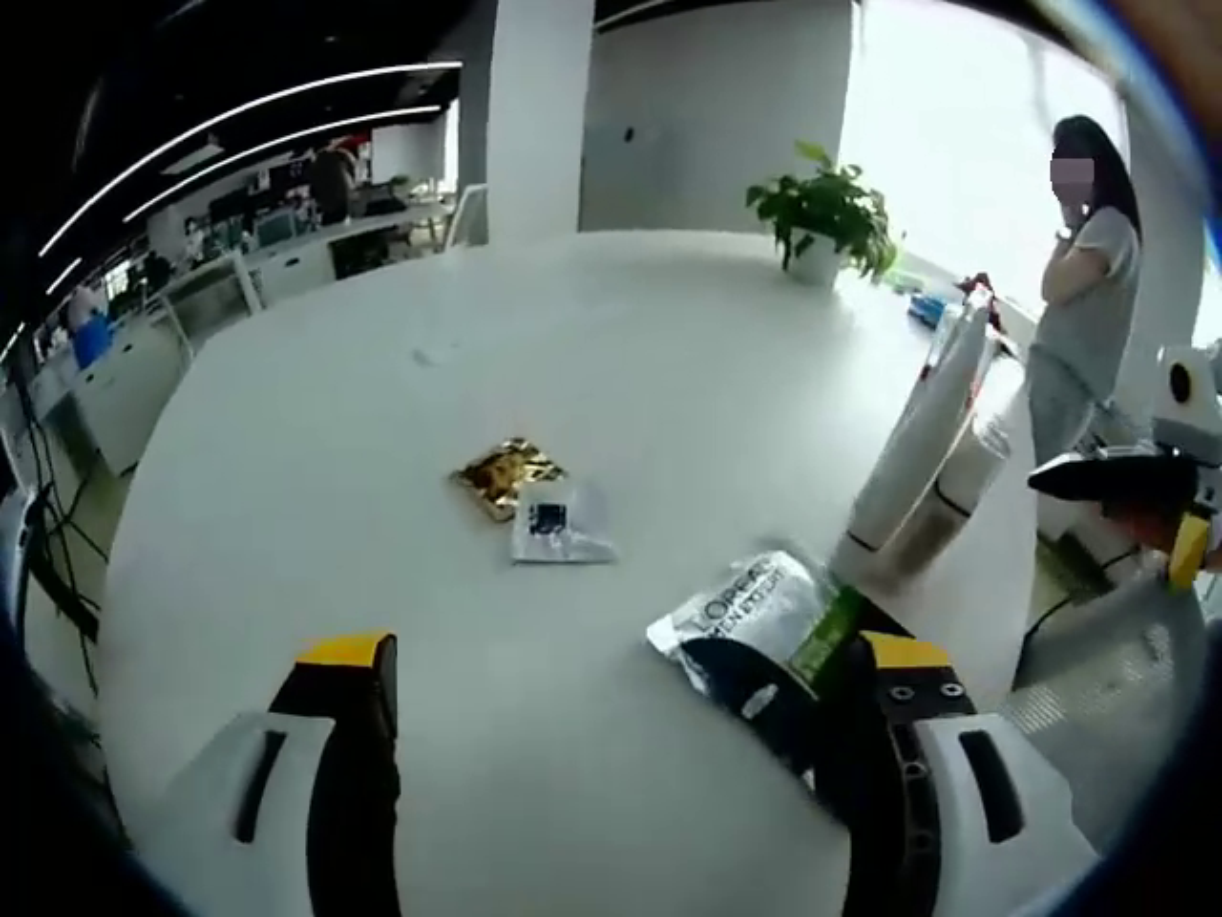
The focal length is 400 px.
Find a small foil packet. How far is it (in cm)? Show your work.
Location: (562, 514)
Edges: (514, 521), (604, 521)
Apparent size = 604 - 514 = 90 px
True size ≈ 5.6 cm
Depth = focal length × true size / apparent size = 400 × 5.6 / 90 = 24.9 cm
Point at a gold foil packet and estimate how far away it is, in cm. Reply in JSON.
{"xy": [516, 463], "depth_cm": 28.3}
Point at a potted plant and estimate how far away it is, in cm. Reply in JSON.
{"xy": [829, 220], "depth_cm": 69.4}
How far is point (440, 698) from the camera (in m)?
0.156
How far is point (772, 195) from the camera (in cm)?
78.4
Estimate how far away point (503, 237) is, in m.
2.388
